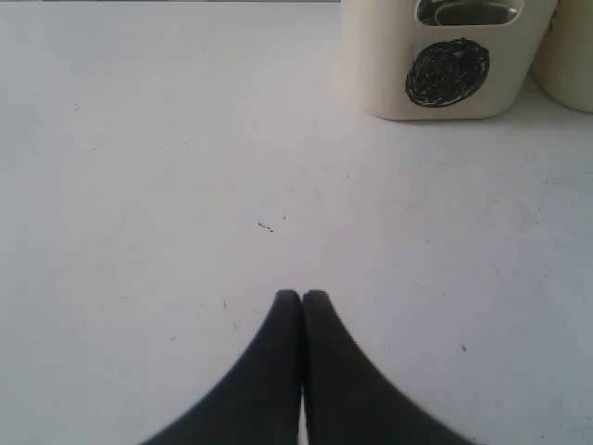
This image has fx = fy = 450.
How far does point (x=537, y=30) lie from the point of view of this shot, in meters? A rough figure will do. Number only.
0.36

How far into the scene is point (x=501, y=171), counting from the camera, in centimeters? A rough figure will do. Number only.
37

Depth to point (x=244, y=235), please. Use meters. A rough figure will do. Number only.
0.31

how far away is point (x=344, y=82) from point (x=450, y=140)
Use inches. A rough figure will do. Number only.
5

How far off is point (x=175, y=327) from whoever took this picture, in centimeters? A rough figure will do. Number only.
26

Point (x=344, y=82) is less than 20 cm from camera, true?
no

